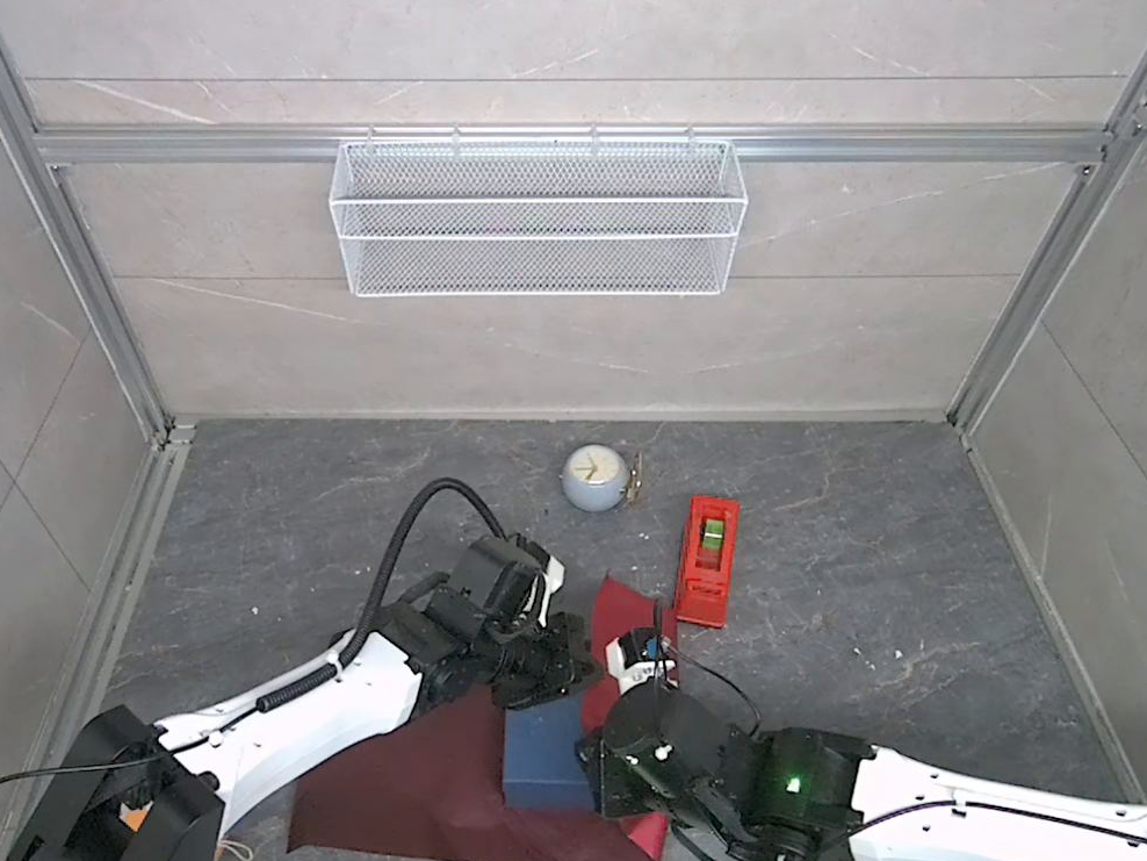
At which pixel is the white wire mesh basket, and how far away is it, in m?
(396, 231), 0.952 m
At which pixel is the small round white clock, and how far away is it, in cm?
(591, 480), 111.0 cm
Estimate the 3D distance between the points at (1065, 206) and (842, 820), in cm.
84.8
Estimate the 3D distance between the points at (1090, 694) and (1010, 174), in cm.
62.0
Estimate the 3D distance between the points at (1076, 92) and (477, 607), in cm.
85.4
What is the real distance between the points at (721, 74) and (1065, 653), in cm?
80.5
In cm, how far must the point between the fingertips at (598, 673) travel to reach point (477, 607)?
22.1
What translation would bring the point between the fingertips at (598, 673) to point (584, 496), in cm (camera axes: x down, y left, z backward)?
-17.1, -0.7, -28.4
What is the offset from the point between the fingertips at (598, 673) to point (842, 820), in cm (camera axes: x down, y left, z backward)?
2.1, -12.0, 31.7
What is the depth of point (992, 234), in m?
1.039
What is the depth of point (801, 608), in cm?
103.0
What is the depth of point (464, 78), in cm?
88.9
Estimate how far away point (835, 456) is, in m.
1.191
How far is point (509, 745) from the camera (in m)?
0.843
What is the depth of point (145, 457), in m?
1.258
